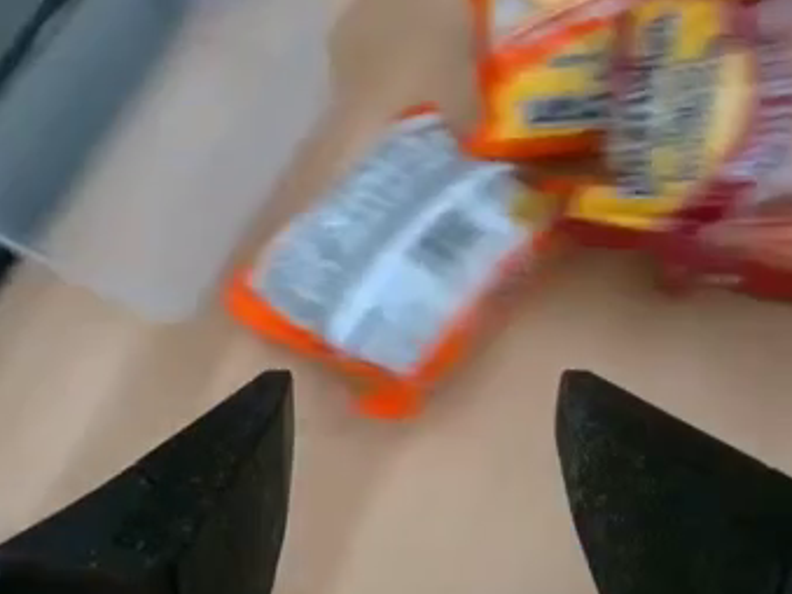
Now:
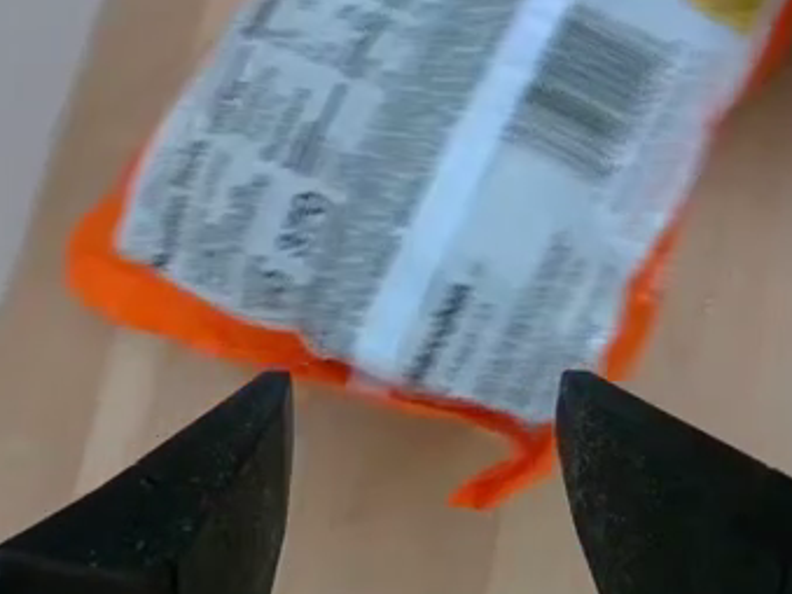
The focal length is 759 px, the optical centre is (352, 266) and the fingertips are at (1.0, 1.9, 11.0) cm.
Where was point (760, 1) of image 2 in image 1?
[540, 217]
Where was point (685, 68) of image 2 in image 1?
[492, 239]
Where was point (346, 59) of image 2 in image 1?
[355, 216]
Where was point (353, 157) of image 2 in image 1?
[348, 254]
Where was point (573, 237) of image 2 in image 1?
[425, 299]
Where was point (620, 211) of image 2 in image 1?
[447, 291]
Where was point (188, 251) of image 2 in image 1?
[274, 288]
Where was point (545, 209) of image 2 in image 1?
[416, 286]
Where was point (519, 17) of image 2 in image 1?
[428, 207]
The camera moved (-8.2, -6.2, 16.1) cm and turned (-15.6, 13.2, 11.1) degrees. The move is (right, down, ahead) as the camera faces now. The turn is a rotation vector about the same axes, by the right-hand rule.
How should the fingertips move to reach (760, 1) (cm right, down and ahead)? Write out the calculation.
In image 1: (540, 217)
Lens distortion: small
Without the rotation = (540, 217) rotated by (15.6, -13.2, -11.1) degrees = (333, -15)
Shift in x = 333 − 760 = -427 px
Pixels from centre = 333 − 352 = -19 px
Depth = (focal length × move right − pixels from centre × move ahead) ÷ shift = (759 × (-8.2) − (-19) × 16.1) ÷ (-427) = (-6223.8 − (-305.9)) ÷ (-427) = -5917.9 ÷ (-427) = 13.9 cm
Right of the camera = (x − centre x) × depth ÷ focal length = (760 − 352) × 13.9 ÷ 759 = 7.5 cm
Down from the camera = (y − centre y) × depth ÷ focal length = (1 − 266) × 13.9 ÷ 759 = -4.9 cm
From the fingertips = (right, down, depth) − fingertips = (7.5, -4.9, 13.9) − (1.0, 1.9, 11.0) = (6.5, -6.8, 2.9) cm
If I closed now, would that point be between the fingertips? no
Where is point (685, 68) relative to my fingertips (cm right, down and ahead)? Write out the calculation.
In image 1: (492, 239)
Lens distortion: small
Without the rotation = (492, 239) rotated by (15.6, -13.2, -11.1) degrees = (289, 16)
Shift in x = 289 − 685 = -396 px
Pixels from centre = 289 − 352 = -63 px
Depth = (focal length × move right − pixels from centre × move ahead) ÷ shift = (759 × (-8.2) − (-63) × 16.1) ÷ (-396) = (-6223.8 − (-1014.3)) ÷ (-396) = -5209.5 ÷ (-396) = 13.2 cm
Right of the camera = (x − centre x) × depth ÷ focal length = (685 − 352) × 13.2 ÷ 759 = 5.8 cm
Down from the camera = (y − centre y) × depth ÷ focal length = (68 − 266) × 13.2 ÷ 759 = -3.4 cm
From the fingertips = (right, down, depth) − fingertips = (5.8, -3.4, 13.2) − (1.0, 1.9, 11.0) = (4.8, -5.3, 2.2) cm
If I closed now, would that point be between the fingertips? no
